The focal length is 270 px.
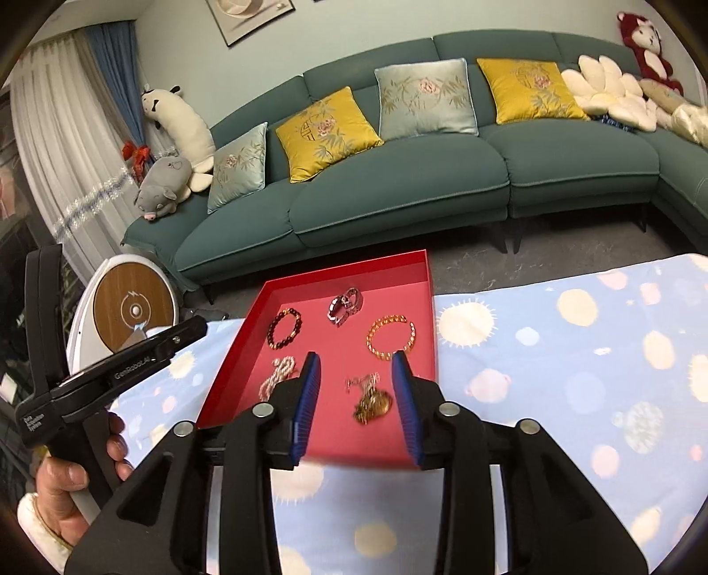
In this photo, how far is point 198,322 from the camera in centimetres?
19.0

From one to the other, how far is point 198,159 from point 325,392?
5.689 ft

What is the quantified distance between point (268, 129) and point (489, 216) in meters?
1.168

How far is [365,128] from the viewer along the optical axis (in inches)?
40.18

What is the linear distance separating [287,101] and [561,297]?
150.8 centimetres

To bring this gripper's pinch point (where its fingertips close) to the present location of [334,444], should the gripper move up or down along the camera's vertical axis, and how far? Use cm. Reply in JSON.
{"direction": "down", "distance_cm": 11.2}

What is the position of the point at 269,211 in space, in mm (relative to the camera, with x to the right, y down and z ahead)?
(-311, -278, 936)

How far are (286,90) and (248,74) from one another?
336mm

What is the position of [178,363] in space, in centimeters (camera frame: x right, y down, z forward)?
(-31.8, 13.8, 40.3)

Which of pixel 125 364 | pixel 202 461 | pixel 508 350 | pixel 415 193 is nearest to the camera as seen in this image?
pixel 202 461

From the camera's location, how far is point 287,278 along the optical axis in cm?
38.7

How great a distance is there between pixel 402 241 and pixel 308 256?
42.1 cm

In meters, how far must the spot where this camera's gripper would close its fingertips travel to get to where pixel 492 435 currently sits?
0.075

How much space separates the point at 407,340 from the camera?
29.1cm

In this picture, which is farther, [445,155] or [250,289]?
[250,289]

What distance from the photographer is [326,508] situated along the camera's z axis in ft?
0.578

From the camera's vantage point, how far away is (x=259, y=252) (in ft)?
3.140

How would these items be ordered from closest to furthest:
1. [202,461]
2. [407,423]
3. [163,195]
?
[202,461], [407,423], [163,195]

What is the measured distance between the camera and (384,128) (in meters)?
1.020

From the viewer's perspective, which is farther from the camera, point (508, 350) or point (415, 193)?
point (415, 193)

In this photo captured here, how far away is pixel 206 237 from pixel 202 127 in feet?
3.250

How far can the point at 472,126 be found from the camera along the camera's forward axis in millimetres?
868

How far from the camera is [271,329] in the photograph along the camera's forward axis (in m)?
0.383

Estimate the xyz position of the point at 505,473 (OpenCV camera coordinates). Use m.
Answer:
(0.046, 0.056, 0.058)

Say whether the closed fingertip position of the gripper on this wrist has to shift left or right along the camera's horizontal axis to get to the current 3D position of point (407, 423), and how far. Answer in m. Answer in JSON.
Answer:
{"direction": "right", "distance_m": 0.017}

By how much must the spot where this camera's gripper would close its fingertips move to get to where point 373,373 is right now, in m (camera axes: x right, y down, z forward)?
(0.019, 0.053, 0.143)

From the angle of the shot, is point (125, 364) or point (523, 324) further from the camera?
point (523, 324)
